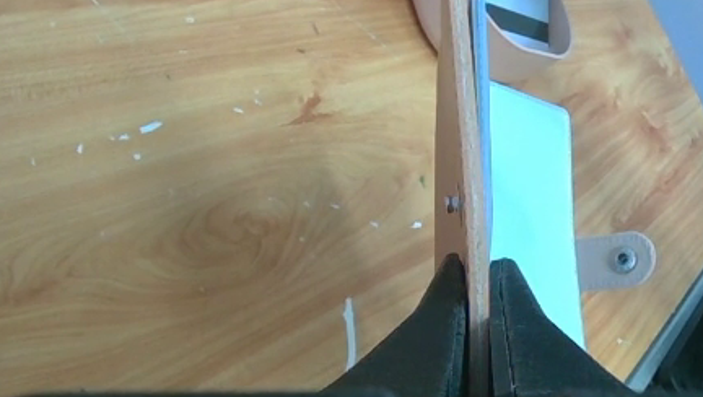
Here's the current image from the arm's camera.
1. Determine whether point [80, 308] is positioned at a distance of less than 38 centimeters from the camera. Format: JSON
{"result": true}
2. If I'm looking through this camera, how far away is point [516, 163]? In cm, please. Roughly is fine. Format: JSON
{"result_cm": 21}
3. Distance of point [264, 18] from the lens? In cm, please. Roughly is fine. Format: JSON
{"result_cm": 32}
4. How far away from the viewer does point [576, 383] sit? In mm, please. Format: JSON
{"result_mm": 80}
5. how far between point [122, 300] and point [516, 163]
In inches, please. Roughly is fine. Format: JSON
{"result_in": 5}
